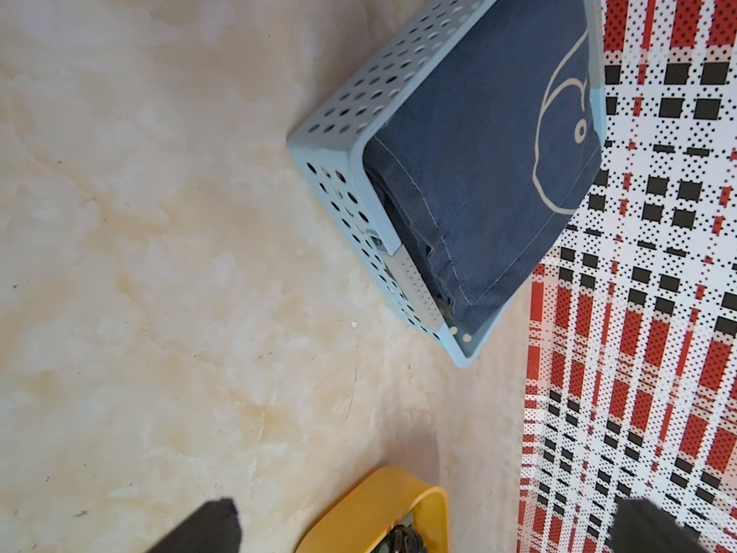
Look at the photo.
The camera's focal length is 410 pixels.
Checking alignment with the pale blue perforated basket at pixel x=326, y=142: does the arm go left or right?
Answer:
left
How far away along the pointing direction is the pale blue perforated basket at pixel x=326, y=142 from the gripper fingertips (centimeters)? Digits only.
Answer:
17.6
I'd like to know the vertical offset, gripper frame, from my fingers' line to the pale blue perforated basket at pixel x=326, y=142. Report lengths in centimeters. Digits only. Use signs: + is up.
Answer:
+5.3
